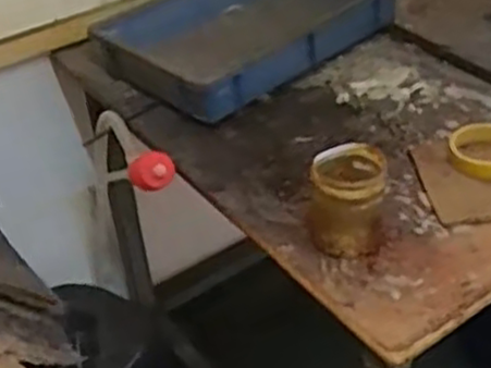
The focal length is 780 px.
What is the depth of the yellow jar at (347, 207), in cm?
89.9
